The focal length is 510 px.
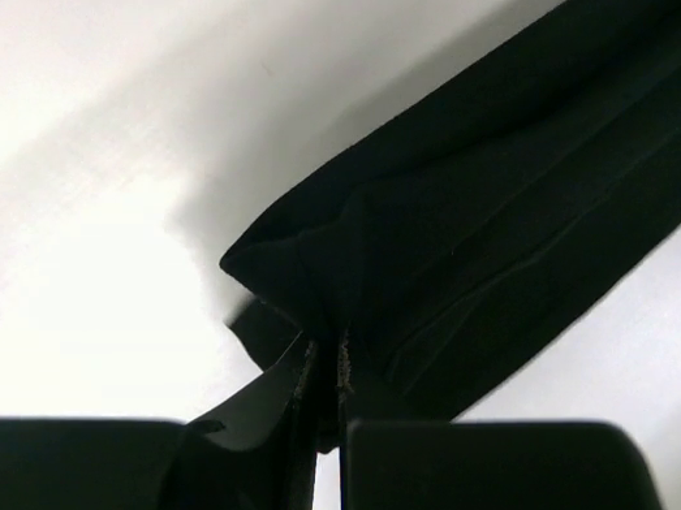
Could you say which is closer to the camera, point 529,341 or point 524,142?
point 524,142

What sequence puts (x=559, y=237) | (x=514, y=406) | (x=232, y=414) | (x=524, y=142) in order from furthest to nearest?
(x=514, y=406)
(x=559, y=237)
(x=524, y=142)
(x=232, y=414)

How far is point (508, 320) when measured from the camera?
31.5 cm

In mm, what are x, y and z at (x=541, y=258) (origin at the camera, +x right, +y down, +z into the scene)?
(124, 2, 312)

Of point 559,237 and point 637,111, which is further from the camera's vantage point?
point 559,237

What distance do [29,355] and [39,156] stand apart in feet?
0.348

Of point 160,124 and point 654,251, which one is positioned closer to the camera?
point 160,124

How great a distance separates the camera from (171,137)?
274 millimetres

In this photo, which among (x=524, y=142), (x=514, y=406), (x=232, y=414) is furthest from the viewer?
(x=514, y=406)

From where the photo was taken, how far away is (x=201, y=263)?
285 mm

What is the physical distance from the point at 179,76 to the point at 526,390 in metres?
0.284

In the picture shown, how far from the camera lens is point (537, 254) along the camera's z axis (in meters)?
0.307

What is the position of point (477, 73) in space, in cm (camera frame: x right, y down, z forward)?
(7.6, -10.0, 28.4)

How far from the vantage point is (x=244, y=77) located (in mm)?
277

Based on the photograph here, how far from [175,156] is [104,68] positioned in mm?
55

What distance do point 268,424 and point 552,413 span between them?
12.48 inches

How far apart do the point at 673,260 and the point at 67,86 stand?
38.4 cm

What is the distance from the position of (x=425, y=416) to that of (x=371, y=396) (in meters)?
0.231

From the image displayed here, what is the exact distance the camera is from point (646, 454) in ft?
1.178

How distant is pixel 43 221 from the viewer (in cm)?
26.8

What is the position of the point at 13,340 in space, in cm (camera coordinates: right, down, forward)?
(-17.4, 4.6, 27.3)

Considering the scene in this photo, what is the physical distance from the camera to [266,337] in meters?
0.295

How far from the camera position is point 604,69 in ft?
0.876
